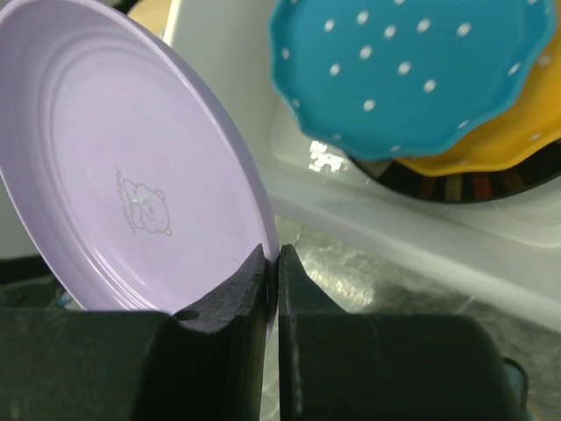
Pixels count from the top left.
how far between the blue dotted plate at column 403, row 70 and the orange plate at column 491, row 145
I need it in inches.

roughly 3.3 inches

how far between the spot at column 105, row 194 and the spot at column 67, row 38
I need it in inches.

roughly 3.3 inches

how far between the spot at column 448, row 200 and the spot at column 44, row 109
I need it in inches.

roughly 10.7 inches

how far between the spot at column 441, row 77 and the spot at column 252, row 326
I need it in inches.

roughly 9.5 inches

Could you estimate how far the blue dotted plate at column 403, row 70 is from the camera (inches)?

roughly 10.1 inches

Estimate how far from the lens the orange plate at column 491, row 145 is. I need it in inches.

roughly 9.8 inches

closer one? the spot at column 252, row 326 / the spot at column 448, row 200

the spot at column 252, row 326

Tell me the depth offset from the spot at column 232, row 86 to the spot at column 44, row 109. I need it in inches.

roughly -5.3 inches

